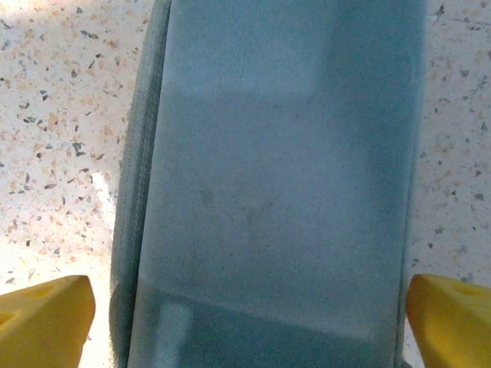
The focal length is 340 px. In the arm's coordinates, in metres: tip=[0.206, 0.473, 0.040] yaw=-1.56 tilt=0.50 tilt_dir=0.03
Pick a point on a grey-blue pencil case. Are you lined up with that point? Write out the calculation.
Grey-blue pencil case: at (268, 163)
Going straight down, the gripper lands at: (248, 290)
Offset right in the image: about 0.005 m
Offset up in the image: about 0.035 m
Image right, in the arm's axes = (cos(yaw), sin(yaw)) = (cos(-1.56), sin(-1.56)) = (0.011, -1.000)
Image up, in the arm's axes = (-sin(yaw), cos(yaw)) = (1.000, 0.011)
Move = offset right * image right + offset up * image up = 0.005 * (0.011, -1.000) + 0.035 * (1.000, 0.011) = (0.035, -0.005) m
Target = tip + move = (0.206, 0.473) + (0.035, -0.005) = (0.241, 0.468) m
Length of the move = sqrt(0.035^2 + (-0.005)^2) = 0.035 m
Lined up (within 0.02 m)? 0.035 >= 0.02, so no
